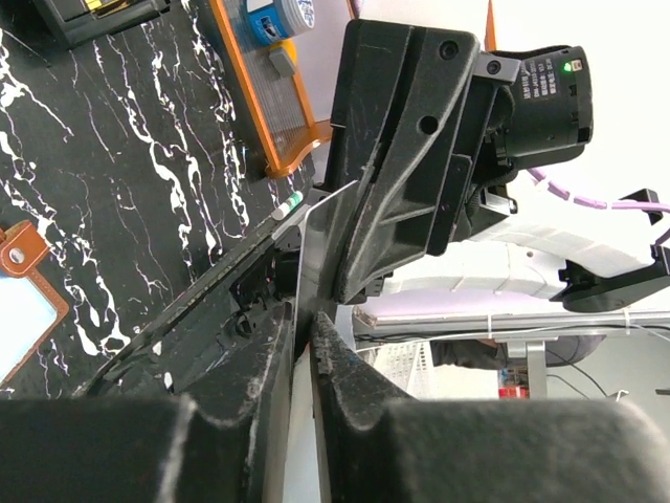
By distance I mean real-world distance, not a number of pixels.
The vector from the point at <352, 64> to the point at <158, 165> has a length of 10.2 in.
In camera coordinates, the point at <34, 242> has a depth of 10.2 in.
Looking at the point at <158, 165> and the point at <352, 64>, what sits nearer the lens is the point at <352, 64>.
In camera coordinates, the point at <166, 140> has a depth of 16.2 in.
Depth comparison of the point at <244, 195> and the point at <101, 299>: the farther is the point at <244, 195>.
